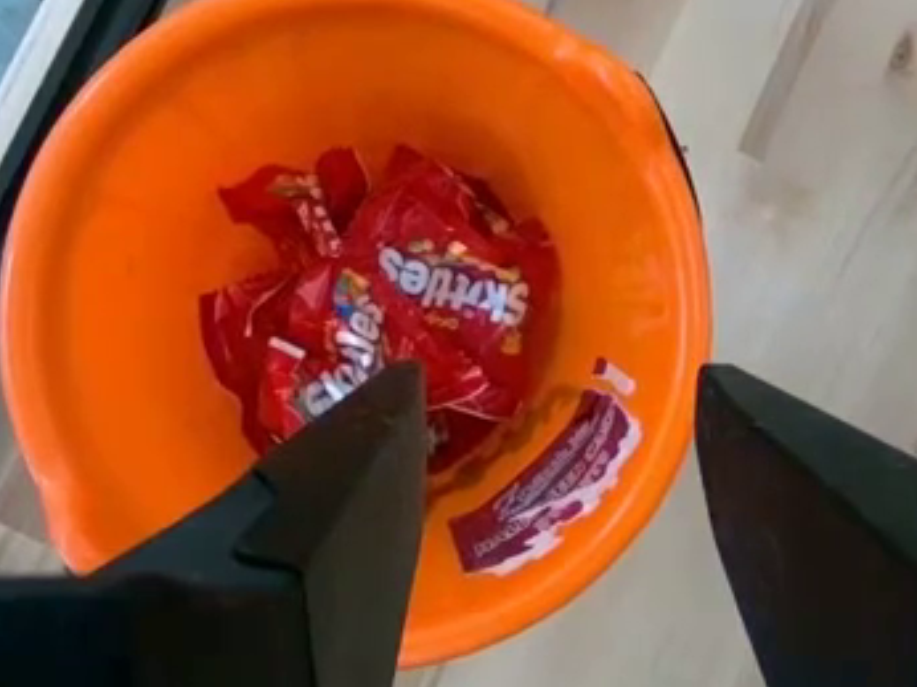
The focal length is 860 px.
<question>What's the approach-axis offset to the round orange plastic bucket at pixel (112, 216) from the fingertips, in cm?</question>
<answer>Approximately 11.2 cm.</answer>
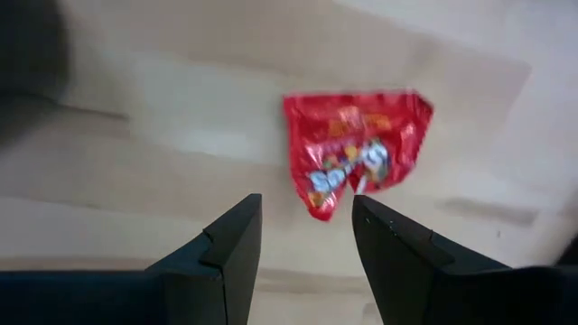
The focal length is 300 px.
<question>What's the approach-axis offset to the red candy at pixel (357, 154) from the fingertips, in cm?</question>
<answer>Approximately 5.0 cm.</answer>
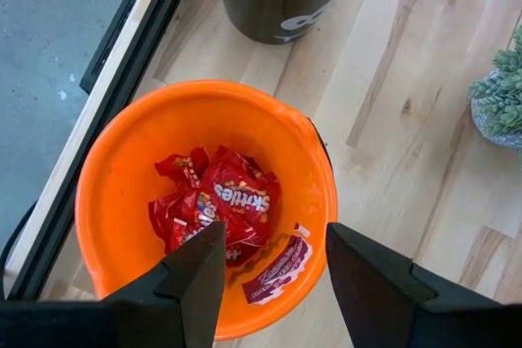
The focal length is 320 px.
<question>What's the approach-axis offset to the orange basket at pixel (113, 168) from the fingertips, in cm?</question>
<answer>Approximately 11.0 cm.</answer>
